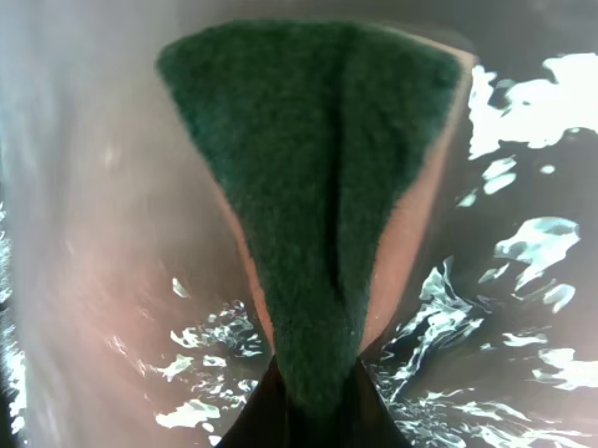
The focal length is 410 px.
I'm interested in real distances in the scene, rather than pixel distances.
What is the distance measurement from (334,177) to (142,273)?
57 millimetres

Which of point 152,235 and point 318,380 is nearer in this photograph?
point 318,380

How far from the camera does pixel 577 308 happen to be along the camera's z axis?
0.273 feet

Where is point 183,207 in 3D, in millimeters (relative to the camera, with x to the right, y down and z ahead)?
(-27, -4, 97)

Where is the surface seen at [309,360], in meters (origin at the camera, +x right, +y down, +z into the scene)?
(0.002, 0.026, 0.078)

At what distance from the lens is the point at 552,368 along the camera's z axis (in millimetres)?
87

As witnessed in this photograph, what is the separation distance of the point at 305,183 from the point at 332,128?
0.012 m

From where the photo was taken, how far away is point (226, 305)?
10.1cm

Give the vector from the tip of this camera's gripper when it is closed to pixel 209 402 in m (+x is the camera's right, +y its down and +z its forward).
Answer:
(-0.027, 0.015, 0.016)

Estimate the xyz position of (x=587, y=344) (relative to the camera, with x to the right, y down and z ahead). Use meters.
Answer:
(0.063, 0.026, 0.085)

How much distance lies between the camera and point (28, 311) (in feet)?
0.382

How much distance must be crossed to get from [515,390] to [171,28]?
11.1 centimetres

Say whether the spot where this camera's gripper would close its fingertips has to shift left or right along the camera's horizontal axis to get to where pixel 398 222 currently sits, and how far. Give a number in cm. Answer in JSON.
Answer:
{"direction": "right", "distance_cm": 1.8}

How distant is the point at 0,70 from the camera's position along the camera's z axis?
0.101 m

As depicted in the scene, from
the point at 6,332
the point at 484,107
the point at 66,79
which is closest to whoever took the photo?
the point at 484,107

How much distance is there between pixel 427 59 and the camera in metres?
0.076

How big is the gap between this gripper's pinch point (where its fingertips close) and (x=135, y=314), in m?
0.049

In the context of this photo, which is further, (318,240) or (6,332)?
(6,332)

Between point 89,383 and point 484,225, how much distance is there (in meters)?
0.115

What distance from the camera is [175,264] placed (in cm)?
10.3

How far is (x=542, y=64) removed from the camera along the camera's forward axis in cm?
7.5

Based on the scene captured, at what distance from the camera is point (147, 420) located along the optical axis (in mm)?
117

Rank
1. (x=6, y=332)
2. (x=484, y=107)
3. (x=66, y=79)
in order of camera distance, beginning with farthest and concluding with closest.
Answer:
(x=6, y=332), (x=66, y=79), (x=484, y=107)

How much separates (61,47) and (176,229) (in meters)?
0.050

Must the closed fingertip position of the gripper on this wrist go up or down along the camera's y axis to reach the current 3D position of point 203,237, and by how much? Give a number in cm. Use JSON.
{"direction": "up", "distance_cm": 3.1}

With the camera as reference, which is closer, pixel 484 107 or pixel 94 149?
pixel 484 107
